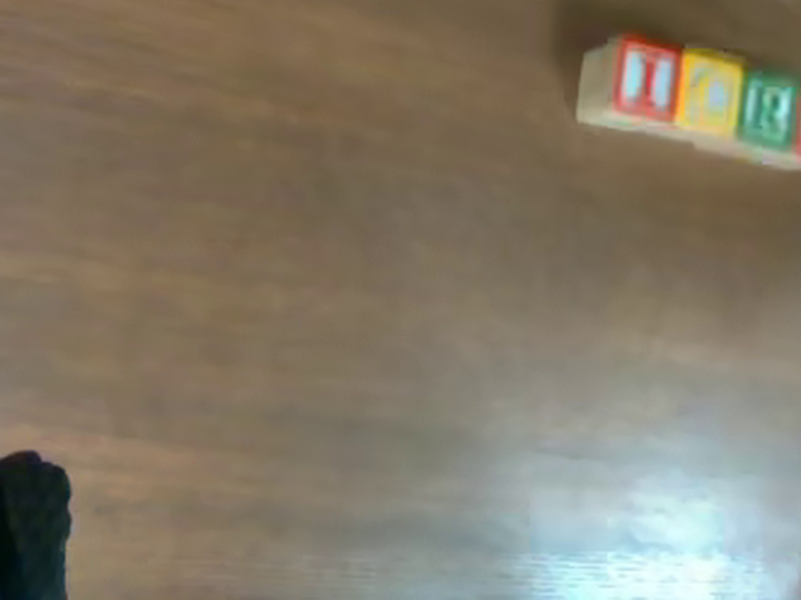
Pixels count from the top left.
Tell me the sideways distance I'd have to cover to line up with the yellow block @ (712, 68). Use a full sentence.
The lateral offset of the yellow block @ (712, 68) from the gripper fingertips is 0.109 m to the right.

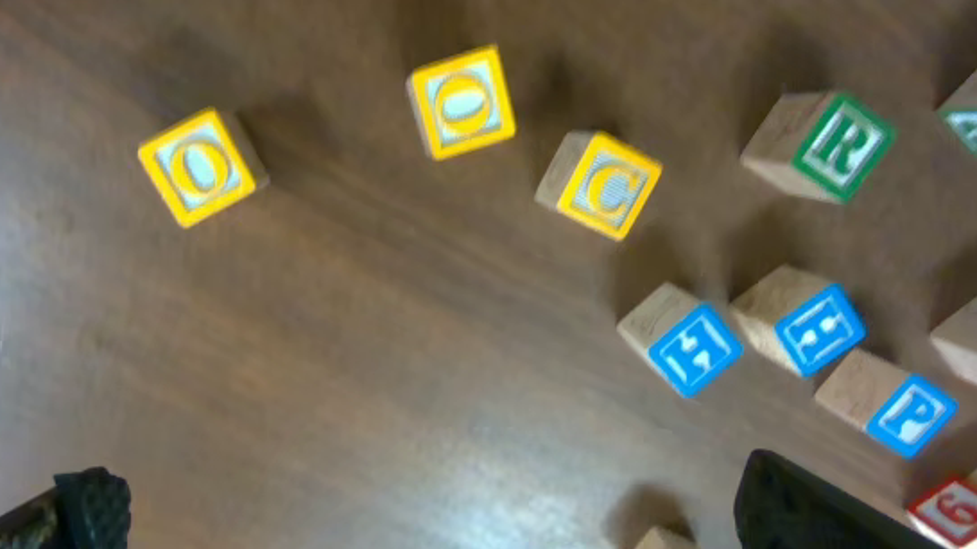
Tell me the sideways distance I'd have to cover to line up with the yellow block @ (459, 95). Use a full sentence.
The lateral offset of the yellow block @ (459, 95) from the gripper fingertips is 0.016 m to the right.

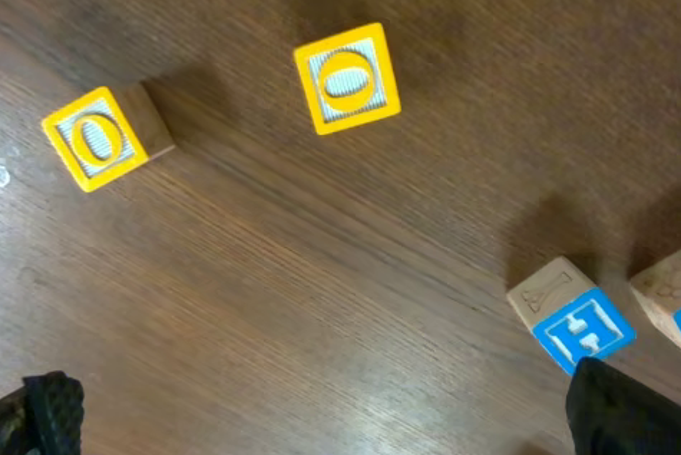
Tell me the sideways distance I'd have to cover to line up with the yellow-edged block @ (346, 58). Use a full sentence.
The lateral offset of the yellow-edged block @ (346, 58) from the gripper fingertips is 0.013 m to the right.

